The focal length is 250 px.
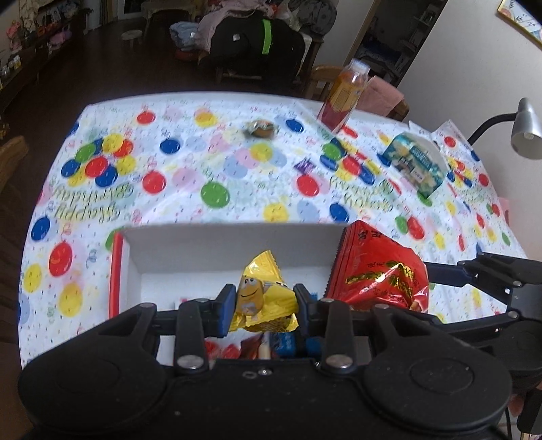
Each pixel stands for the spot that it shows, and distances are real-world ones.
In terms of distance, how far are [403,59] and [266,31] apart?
2.117 m

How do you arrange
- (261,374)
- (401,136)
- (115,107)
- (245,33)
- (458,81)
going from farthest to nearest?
(245,33), (458,81), (401,136), (115,107), (261,374)

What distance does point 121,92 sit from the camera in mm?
1525

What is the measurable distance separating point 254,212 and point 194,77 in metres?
1.981

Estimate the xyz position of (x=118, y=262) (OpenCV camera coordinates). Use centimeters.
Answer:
(-13.2, 2.9, 19.8)

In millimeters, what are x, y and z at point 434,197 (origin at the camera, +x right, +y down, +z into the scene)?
(433, -86, 540)

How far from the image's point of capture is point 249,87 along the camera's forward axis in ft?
6.005

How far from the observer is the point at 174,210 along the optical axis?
0.353 metres

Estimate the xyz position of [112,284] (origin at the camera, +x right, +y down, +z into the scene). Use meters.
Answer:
(-0.131, 0.046, 0.184)

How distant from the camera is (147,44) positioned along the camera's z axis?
2082 mm

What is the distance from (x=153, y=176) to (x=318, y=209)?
27.9cm

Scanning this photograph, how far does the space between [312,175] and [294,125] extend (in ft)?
0.497

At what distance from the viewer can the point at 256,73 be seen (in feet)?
5.719

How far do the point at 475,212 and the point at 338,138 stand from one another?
1.616 ft

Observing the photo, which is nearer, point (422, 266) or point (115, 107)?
point (422, 266)

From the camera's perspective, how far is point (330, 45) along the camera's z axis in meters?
1.683

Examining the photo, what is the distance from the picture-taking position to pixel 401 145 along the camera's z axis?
0.506 meters

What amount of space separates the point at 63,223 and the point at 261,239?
30.3 cm

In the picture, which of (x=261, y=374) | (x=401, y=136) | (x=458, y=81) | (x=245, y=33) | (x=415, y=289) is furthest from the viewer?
(x=245, y=33)

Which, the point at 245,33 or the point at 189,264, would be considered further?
the point at 245,33

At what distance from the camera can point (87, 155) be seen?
14.23 inches

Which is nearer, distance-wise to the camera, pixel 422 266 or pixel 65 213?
pixel 422 266

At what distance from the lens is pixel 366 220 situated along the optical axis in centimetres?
43.3
